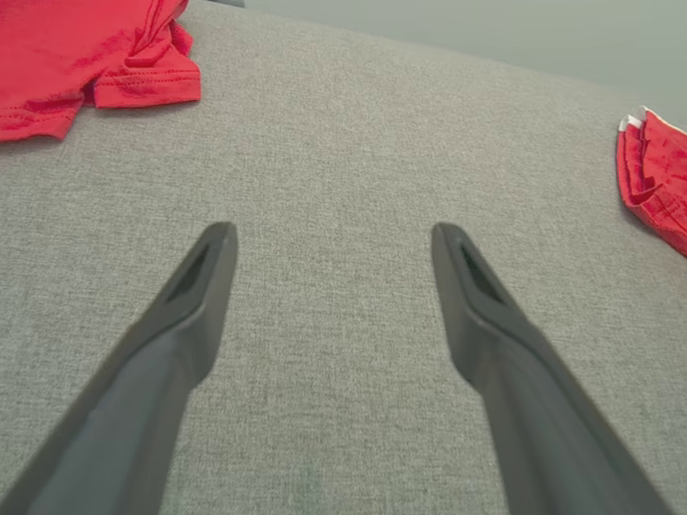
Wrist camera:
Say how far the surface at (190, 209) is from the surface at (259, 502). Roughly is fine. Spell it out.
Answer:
twelve centimetres
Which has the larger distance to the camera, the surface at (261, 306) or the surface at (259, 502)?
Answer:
the surface at (261, 306)
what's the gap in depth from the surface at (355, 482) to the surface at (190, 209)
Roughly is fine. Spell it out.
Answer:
four centimetres
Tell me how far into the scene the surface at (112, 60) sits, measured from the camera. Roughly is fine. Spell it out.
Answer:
twenty-four centimetres
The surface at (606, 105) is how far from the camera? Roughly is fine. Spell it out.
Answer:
forty-two centimetres
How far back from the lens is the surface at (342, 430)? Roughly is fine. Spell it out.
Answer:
nineteen centimetres
